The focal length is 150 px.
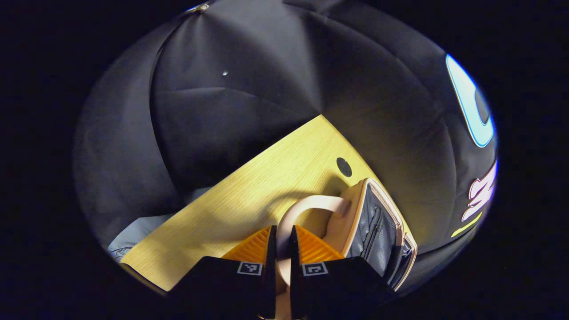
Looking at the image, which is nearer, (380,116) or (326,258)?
(326,258)

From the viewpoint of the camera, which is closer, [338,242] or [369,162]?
[338,242]

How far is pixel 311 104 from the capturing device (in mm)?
327

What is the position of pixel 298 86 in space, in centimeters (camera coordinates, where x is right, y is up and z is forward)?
(3.5, 20.0, 27.9)

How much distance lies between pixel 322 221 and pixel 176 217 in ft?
0.669

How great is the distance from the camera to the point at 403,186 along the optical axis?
0.316 metres

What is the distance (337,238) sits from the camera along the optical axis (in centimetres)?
14.5

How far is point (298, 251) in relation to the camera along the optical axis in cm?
8.7

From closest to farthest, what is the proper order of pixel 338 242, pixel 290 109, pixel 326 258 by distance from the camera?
1. pixel 326 258
2. pixel 338 242
3. pixel 290 109

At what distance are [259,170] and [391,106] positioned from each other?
296 mm

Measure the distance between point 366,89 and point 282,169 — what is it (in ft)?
0.825

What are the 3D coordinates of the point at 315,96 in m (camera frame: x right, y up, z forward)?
(0.079, 0.186, 0.304)

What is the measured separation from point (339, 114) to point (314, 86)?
102 millimetres

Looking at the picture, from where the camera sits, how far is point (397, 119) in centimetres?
21.9

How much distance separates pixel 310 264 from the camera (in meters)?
0.064

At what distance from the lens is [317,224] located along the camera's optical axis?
0.642ft

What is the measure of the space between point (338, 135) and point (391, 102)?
0.591 ft

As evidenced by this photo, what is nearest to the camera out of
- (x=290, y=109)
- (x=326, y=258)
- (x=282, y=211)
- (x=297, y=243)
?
(x=326, y=258)

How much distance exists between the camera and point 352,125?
0.320m

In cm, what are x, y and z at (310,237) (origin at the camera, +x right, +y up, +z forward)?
(2.4, -7.6, 11.2)

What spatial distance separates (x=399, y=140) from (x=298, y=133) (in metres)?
0.244

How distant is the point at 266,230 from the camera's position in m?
0.128

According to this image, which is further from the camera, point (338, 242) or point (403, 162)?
point (403, 162)
